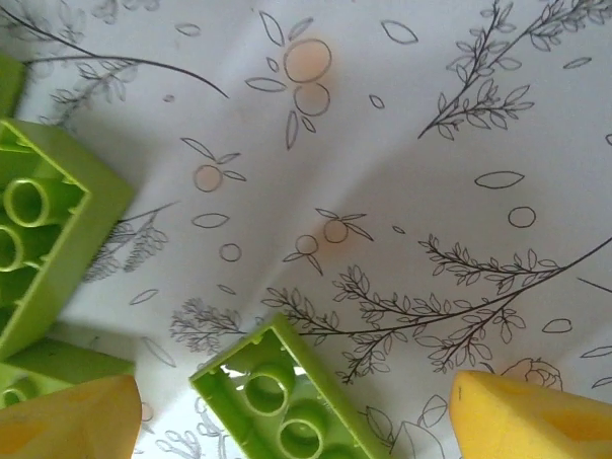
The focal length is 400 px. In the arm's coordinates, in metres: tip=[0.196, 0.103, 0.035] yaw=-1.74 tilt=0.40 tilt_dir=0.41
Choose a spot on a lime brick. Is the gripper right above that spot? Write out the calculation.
Lime brick: pixel (313, 442)
Going straight down, the gripper lands at: (306, 369)
Error right in the image ≈ 0.001 m
Error up in the image ≈ -0.024 m
Image right, in the arm's axes = (cos(yaw), sin(yaw)) = (cos(-1.74), sin(-1.74)) = (-0.168, -0.986)
Image up, in the arm's axes = (-sin(yaw), cos(yaw)) = (0.986, -0.168)
Move = error right × image right + error up × image up = 0.001 × (-0.168, -0.986) + (-0.024) × (0.986, -0.168) = (-0.024, 0.003) m
New position = tip + move = (0.196, 0.103) + (-0.024, 0.003) = (0.172, 0.106) m
Distance to move = √((-0.024)² + 0.003²) = 0.024 m
Lined up (within 0.02 m)? 0.024 ≥ 0.02, so no
